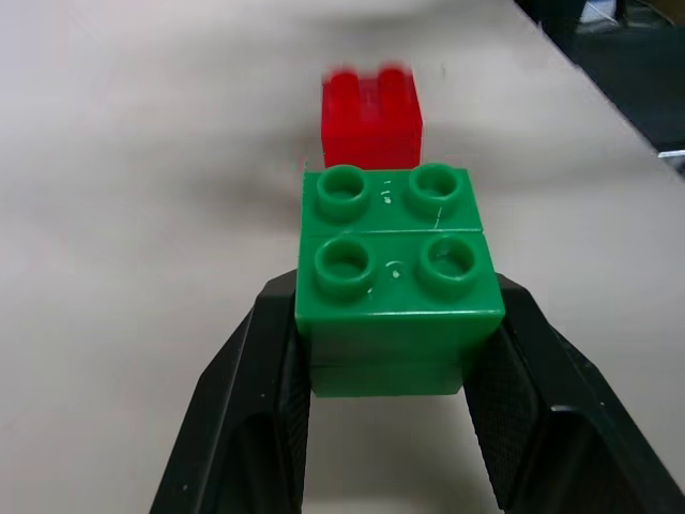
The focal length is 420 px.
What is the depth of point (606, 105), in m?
0.187
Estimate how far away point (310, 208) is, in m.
0.082
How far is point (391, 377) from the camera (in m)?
0.081
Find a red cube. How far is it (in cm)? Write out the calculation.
Pixel: (371, 125)
Endpoints: (321, 117), (421, 117)
Apparent size = 421 - 321 = 100 px
Actual size ≈ 3.1 cm
Distance from the camera = focal length × actual size / apparent size = 420 × 3.1 / 100 = 13.0 cm
